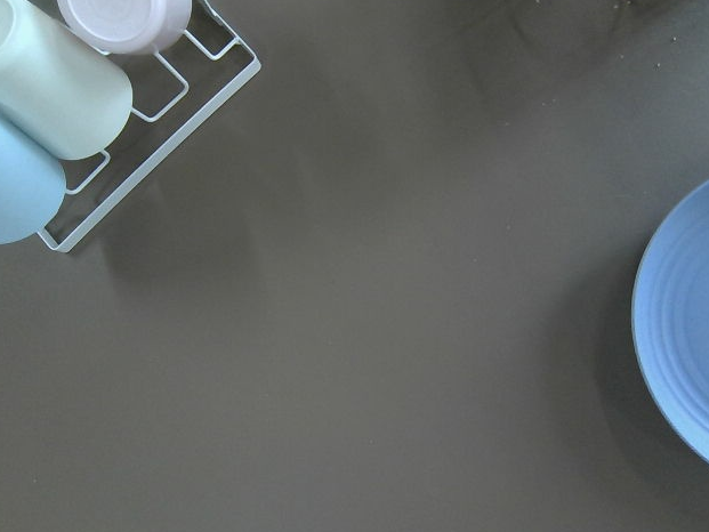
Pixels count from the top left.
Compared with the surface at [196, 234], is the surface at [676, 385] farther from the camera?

no

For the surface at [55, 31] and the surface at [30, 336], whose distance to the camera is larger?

The surface at [30, 336] is farther.

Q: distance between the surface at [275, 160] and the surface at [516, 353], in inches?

Close to 9.3 inches.

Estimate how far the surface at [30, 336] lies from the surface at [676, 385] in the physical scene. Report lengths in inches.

Estimated: 19.3 inches.

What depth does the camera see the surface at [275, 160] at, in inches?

Roughly 16.7 inches.

